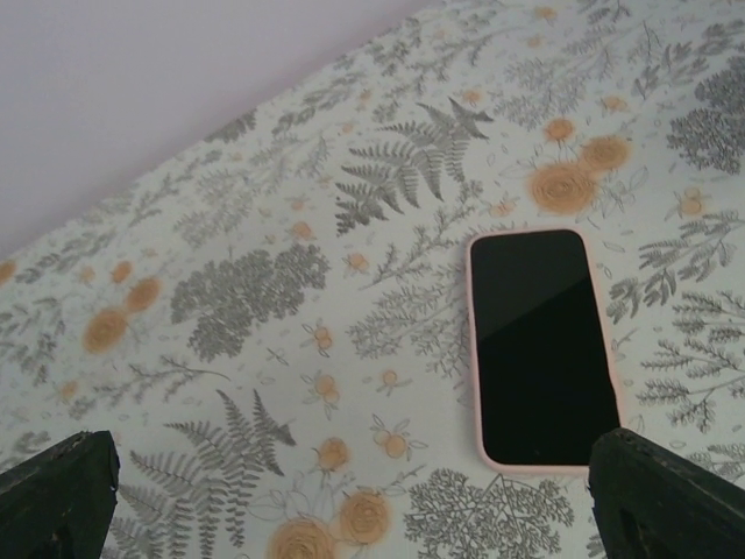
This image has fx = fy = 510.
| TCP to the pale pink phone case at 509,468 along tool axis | 13cm |
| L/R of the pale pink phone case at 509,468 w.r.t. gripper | right |
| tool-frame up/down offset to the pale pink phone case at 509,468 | down: 13cm |
